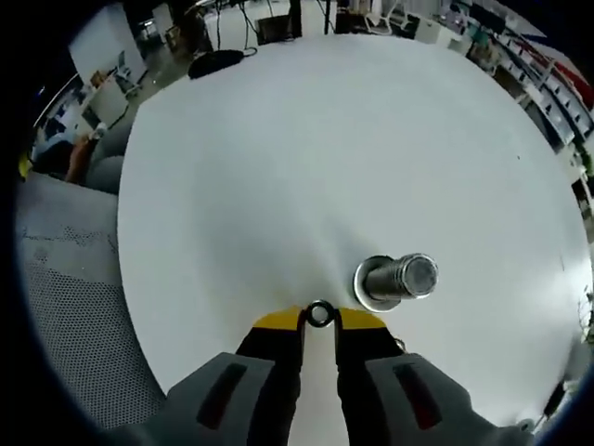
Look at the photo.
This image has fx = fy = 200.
How far off is the upright stud seen at x=397, y=282 from whoever took this picture?
[1] 2.9 inches
[2] 1.5 inches
[3] 0.8 inches
Answer: [1]
If you measured straight from the surface at x=297, y=255 to the upright stud seen at x=397, y=282 with a ruler, what would you get?
[1] 1.5 inches
[2] 3.1 inches
Answer: [2]
In the actual world, the surface at x=216, y=193 is how far from the surface at x=447, y=98?
[1] 6.9 inches
[2] 31.5 inches
[3] 3.2 inches
[4] 14.7 inches
Answer: [4]
For the surface at x=447, y=98 and the surface at x=216, y=193, whose distance to the camera is larger?
[1] the surface at x=216, y=193
[2] the surface at x=447, y=98
Answer: [2]
From this vantage point, how far off is the surface at x=422, y=292?
[1] 5.3 inches
[2] 2.6 inches
[3] 0.6 inches
[4] 1.3 inches
Answer: [2]
Report the depth value at the surface at x=256, y=288.
[1] 5.1 inches
[2] 7.2 inches
Answer: [1]
Depth of the surface at x=465, y=273 from the viewer?
[1] 5.1 inches
[2] 11.0 inches
Answer: [1]
